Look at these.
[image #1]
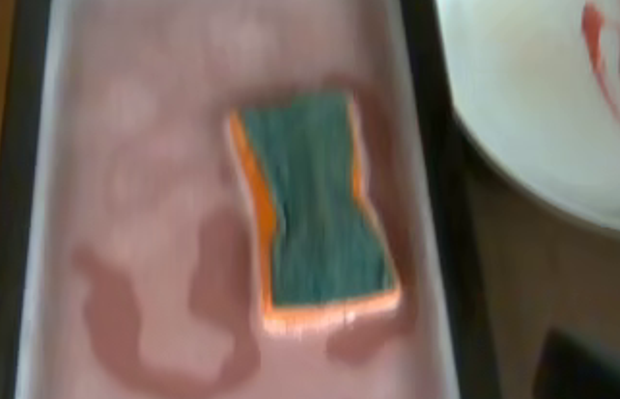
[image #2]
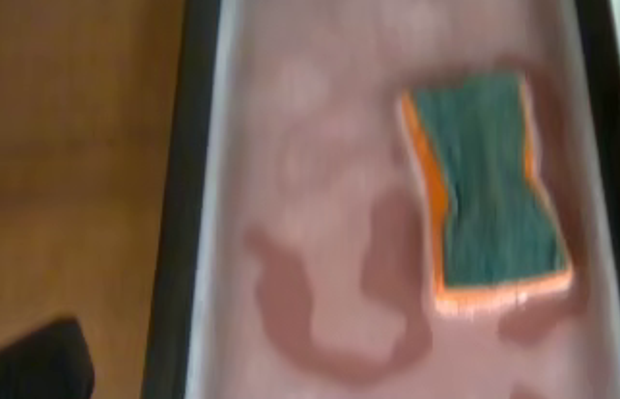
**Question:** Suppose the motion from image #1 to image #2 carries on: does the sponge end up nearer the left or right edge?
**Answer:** Right

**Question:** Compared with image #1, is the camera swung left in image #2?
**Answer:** Yes

